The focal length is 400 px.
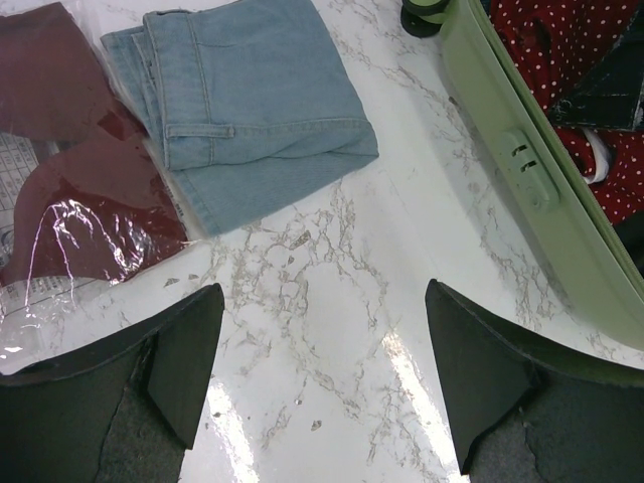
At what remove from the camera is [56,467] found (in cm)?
6.3

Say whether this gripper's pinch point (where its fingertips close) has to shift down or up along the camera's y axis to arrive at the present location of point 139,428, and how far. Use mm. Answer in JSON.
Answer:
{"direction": "down", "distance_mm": 21}

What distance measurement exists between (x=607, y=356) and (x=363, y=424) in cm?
25.3

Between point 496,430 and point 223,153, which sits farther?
point 223,153

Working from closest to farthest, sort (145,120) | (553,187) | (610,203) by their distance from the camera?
1. (553,187)
2. (610,203)
3. (145,120)

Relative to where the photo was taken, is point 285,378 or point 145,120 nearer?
point 285,378

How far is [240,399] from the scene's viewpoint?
1.125ft

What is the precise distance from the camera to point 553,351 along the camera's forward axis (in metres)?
0.083

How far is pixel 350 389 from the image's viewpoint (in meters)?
0.354

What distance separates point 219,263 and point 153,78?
7.68 inches

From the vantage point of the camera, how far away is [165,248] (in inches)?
13.97

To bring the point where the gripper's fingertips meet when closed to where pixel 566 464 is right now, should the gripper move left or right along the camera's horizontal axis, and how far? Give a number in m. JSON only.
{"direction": "right", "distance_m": 0.042}

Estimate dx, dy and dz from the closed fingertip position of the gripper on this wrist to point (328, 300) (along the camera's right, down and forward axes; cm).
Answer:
(0.2, 3.6, 22.4)

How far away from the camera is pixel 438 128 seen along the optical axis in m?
0.435

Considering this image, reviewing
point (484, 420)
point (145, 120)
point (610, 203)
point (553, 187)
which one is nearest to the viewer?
point (484, 420)

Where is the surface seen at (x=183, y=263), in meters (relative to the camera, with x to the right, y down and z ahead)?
(-0.135, 0.019, 0.369)

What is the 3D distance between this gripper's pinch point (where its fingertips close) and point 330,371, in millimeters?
230

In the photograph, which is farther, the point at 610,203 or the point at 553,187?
the point at 610,203

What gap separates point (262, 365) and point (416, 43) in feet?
1.305

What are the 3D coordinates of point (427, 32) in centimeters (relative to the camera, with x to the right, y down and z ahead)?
(11.6, -24.6, 45.8)

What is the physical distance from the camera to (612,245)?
28.9 cm

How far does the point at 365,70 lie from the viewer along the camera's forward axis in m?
0.446

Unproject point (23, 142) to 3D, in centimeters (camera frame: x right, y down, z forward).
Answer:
(-28.4, -9.4, 36.4)

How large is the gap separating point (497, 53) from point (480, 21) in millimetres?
34

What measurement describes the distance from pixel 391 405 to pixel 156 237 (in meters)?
0.261

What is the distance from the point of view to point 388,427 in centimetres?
34.9

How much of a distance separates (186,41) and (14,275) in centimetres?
26.8
